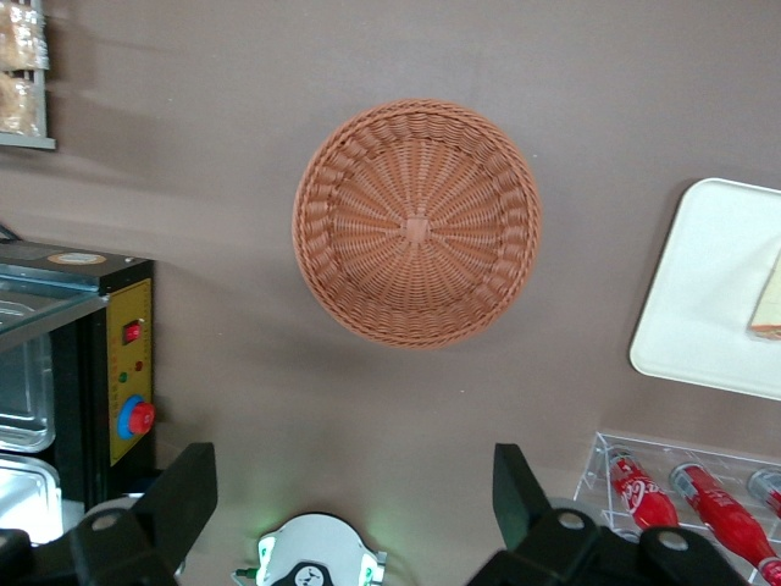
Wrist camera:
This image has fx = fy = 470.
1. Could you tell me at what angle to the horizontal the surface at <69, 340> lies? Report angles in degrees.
13 degrees
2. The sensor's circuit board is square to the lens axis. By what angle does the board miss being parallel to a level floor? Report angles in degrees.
14 degrees
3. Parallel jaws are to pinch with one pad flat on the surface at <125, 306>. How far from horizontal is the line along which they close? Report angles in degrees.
2 degrees
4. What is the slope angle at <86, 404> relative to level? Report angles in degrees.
19 degrees
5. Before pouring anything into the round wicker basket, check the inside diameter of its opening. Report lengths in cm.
27.5 cm
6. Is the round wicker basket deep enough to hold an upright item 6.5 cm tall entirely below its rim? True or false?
False
